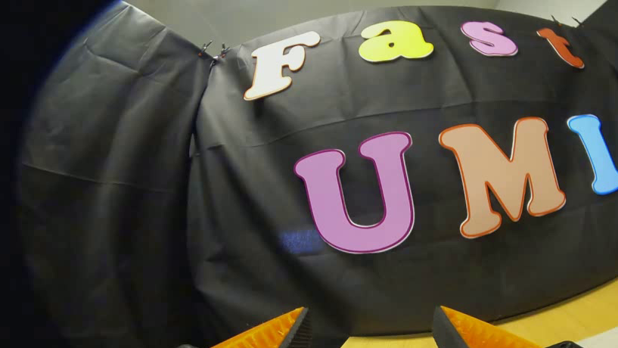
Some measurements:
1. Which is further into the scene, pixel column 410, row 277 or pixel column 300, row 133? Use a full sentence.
Looking at pixel column 410, row 277 and pixel column 300, row 133, the one further back is pixel column 300, row 133.
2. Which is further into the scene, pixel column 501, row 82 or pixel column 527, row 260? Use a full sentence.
Looking at pixel column 501, row 82 and pixel column 527, row 260, the one further back is pixel column 501, row 82.
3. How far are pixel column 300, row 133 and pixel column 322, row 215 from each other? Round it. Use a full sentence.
The actual distance between pixel column 300, row 133 and pixel column 322, row 215 is close to 26 centimeters.
